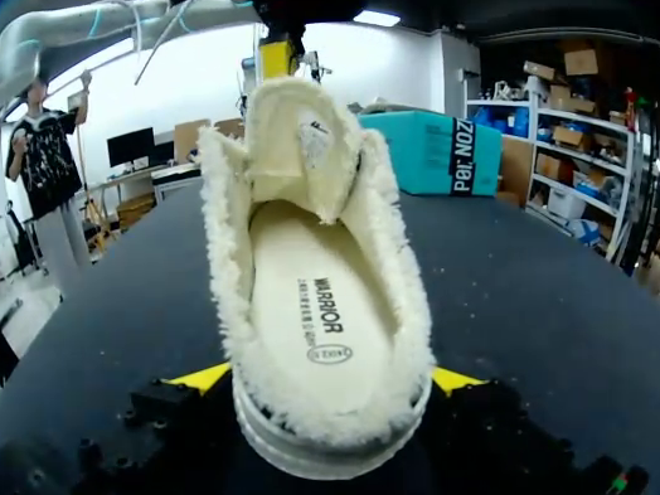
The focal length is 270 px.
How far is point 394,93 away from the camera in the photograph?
3.200 metres

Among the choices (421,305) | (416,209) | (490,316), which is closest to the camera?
(421,305)

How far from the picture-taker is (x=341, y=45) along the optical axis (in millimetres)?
2754

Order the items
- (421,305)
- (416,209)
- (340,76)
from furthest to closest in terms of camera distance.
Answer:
(340,76) → (416,209) → (421,305)

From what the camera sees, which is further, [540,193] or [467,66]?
[467,66]

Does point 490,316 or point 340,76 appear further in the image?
point 340,76

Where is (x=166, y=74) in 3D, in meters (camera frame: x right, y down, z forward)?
(-1.932, -2.149, 2.241)

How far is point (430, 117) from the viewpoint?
0.383 metres

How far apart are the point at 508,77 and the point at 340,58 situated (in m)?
2.396

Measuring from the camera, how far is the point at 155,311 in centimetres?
15.4

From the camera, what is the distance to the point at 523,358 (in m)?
0.112

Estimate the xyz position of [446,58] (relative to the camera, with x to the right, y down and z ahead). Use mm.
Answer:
(1800, -2963, 3032)

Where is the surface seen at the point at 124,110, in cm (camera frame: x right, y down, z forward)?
(-249.4, -176.7, 218.4)

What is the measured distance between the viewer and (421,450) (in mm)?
71

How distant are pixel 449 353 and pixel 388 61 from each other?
4019 millimetres

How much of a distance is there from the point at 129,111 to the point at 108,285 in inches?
137.50

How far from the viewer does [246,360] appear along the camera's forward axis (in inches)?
2.57

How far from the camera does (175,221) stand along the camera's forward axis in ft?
1.128

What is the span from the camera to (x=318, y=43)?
8.731ft

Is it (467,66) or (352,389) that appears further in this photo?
(467,66)

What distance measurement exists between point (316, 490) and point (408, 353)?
0.185 feet

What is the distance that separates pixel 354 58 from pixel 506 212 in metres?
3.490

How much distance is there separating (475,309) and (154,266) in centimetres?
27.7
